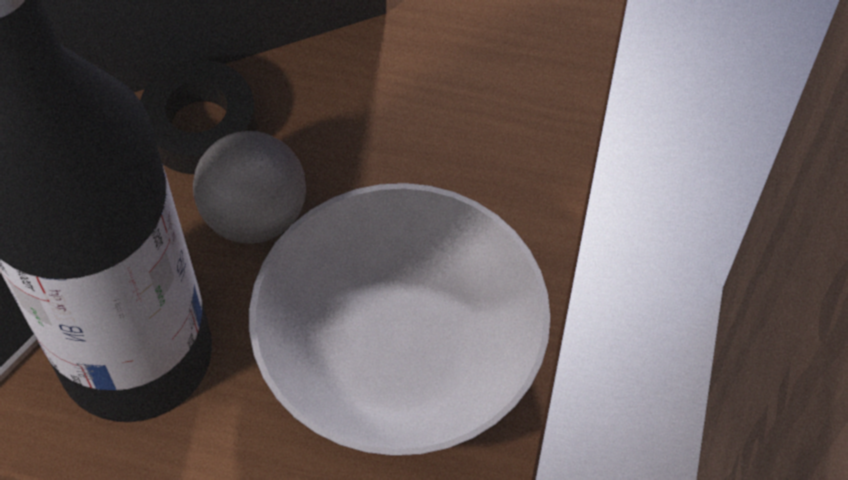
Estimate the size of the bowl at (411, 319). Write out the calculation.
Physical span ≈ 14.1 cm
Endpoints: (250, 319), (549, 319)
Apparent span = 549 - 250 = 299 px
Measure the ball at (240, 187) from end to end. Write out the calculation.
Physical span ≈ 5.4 cm
Endpoints: (193, 187), (305, 187)
Apparent span = 305 - 193 = 112 px
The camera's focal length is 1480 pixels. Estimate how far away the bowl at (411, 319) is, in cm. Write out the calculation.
Distance from the camera = focal length · physical span / apparent span = 1480 · 14.1 / 299 = 69.8 cm
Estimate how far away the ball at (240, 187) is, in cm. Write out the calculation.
Distance from the camera = focal length · physical span / apparent span = 1480 · 5.4 / 112 = 71.4 cm
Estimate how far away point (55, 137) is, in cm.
51.8
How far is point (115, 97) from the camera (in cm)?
54.3
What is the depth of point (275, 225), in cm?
71.9
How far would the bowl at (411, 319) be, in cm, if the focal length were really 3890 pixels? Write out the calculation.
Distance from the camera = focal length · physical span / apparent span = 3890 · 14.1 / 299 = 183.4 cm
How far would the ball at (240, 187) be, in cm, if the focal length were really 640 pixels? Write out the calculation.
Distance from the camera = focal length · physical span / apparent span = 640 · 5.4 / 112 = 30.9 cm
